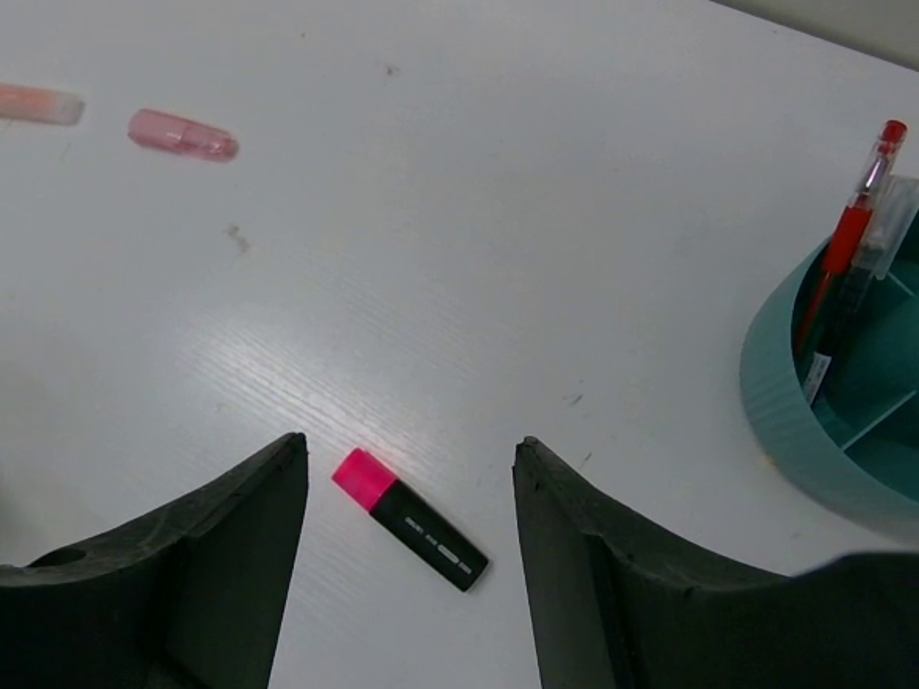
Prompt: How far is the teal cup displaced sideways from the gripper fingers? No need to be exact. Use a full sentence.
Response: The side offset from the fingertips to the teal cup works out to 17 cm right.

Prompt: What's the depth of the pink-black highlighter in this frame? No need to be exact. Use a full sentence.
Response: The distance from the camera to the pink-black highlighter is 36 cm.

Prompt: Side offset from my fingertips to the red pen? No need to be exact. Use a full sentence.
Response: The side-to-side move that centers the gripper on the red pen is 19 cm right.

